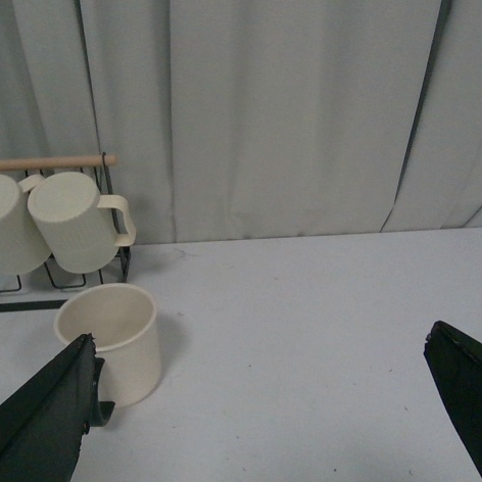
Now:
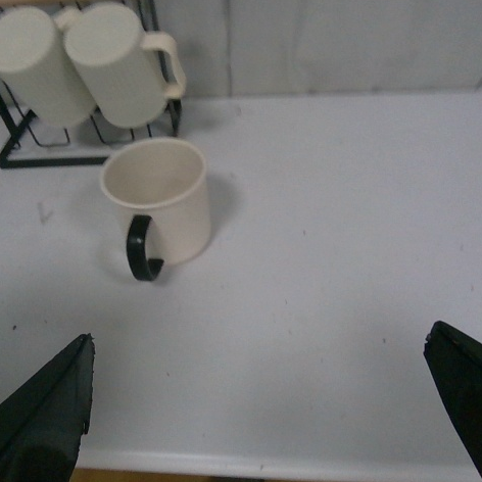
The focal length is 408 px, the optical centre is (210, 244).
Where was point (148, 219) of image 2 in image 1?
[101, 361]
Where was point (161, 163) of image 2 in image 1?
[113, 307]
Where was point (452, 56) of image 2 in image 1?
[356, 208]
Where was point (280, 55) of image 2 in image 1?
[216, 208]
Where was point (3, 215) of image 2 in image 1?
out of view
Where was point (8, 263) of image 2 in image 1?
out of view
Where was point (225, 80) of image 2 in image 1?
[169, 228]
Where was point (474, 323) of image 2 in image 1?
[414, 444]
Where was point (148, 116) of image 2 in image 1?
[100, 263]
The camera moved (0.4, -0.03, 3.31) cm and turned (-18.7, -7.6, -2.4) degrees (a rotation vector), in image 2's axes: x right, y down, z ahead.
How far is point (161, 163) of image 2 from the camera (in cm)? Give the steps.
In image 1: (113, 307)
Lens distortion: small
Without the rotation = (113, 307) rotated by (18.7, 7.6, 2.4) degrees = (169, 170)
Disparity in x = 169 - 161 = 8 px, too small to triangulate
Estimated depth: about 39.2 cm
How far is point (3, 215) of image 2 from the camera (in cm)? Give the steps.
In image 1: out of view, so can't triangulate
Estimated depth: about 46.1 cm
